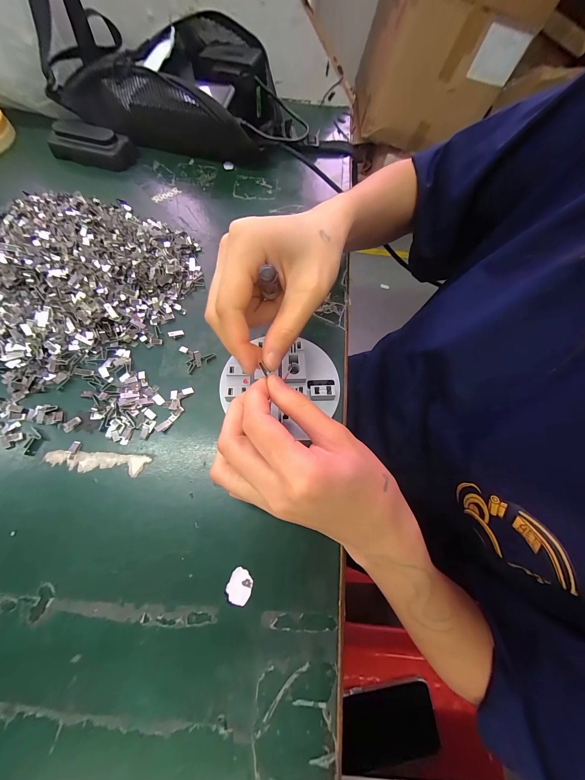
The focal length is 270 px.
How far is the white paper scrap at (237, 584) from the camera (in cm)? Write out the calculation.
Opposite edges: (239, 566), (239, 606)
Physical size ≈ 2.9 cm
Size in the image = 606 − 566 = 40 px
Distance from the camera = focal length × physical size / size in the image = 270 × 2.9 / 40 = 19.6 cm
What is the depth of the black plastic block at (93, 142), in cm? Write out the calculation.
Opposite edges: (49, 134), (138, 157)
Physical size ≈ 11.9 cm
Size in the image = √((138 − 49)² + (157 − 134)²) = 92 px
Distance from the camera = focal length × physical size / size in the image = 270 × 11.9 / 92 = 34.9 cm
